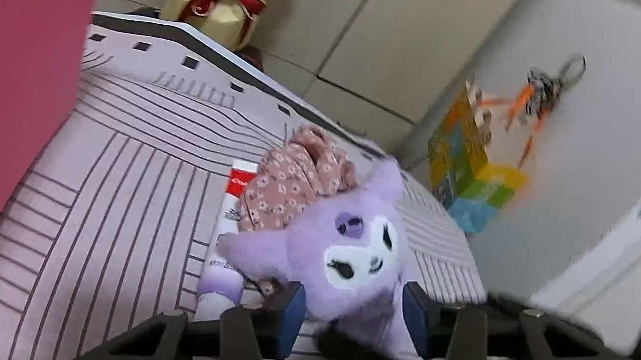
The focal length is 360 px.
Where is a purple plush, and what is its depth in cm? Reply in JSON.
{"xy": [346, 248], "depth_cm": 17.1}
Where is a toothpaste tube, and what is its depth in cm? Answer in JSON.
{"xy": [219, 290], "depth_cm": 15.9}
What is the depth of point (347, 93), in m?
0.97
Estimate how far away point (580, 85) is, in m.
0.61
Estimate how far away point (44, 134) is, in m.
0.14
